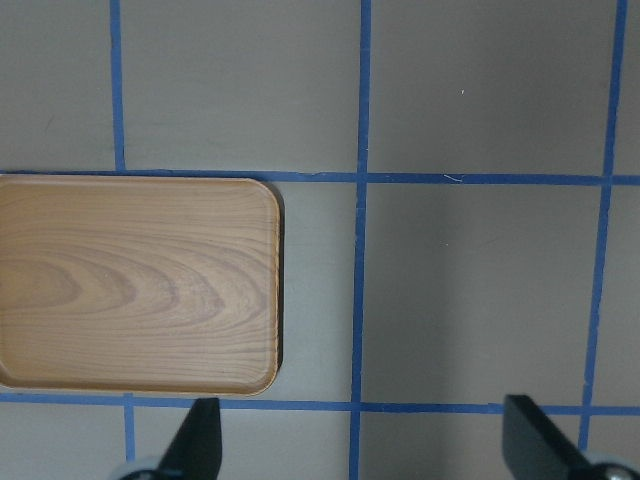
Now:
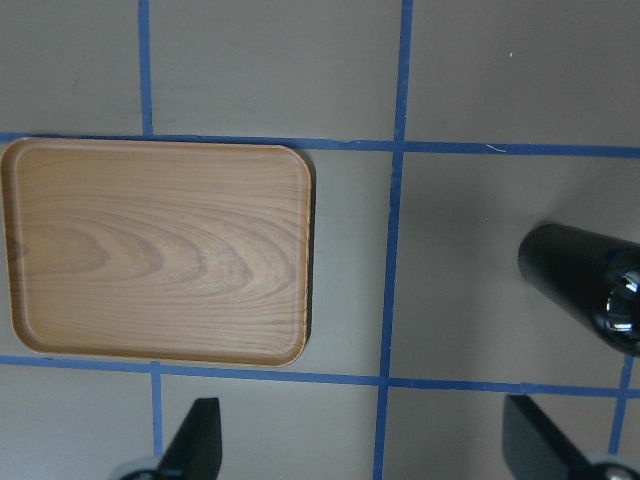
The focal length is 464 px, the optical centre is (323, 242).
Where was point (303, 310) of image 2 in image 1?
[274, 338]
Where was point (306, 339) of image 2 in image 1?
[278, 366]
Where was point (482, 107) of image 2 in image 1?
[439, 140]
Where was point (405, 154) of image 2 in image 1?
[368, 185]
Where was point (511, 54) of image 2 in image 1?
[462, 92]
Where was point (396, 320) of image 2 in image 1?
[365, 345]
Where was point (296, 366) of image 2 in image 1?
[269, 394]
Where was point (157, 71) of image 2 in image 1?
[130, 110]
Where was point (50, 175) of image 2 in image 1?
[24, 210]
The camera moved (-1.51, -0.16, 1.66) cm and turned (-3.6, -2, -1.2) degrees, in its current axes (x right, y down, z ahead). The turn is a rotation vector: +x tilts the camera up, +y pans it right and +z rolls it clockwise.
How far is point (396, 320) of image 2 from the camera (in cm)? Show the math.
In image 1: (365, 345)
Lens distortion: small
With the camera's turn undone = (365, 345) rotated by (3.6, 2, 1.2) degrees = (379, 316)
Disparity in x = 379 - 396 = -17 px
Pixels from centre = 379 - 323 = 56 px
Depth = (focal length * move right - pixels from centre * move ahead) / disparity = (464 * (-1.51) - 56 * 1.66) / (-17) = (-700.64 - 92.96) / (-17) = -793.6 / (-17) = 46.7 cm
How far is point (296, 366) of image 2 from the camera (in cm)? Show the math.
In image 1: (269, 394)
Lens distortion: small
With the camera's turn undone = (269, 394) rotated by (3.6, 2, 1.2) degrees = (283, 361)
Disparity in x = 283 - 296 = -13 px
Pixels from centre = 283 - 323 = -40 px
Depth = (focal length * move right - pixels from centre * move ahead) / disparity = (464 * (-1.51) - (-40) * 1.66) / (-13) = (-700.64 - (-66.4)) / (-13) = -634.24 / (-13) = 48.8 cm
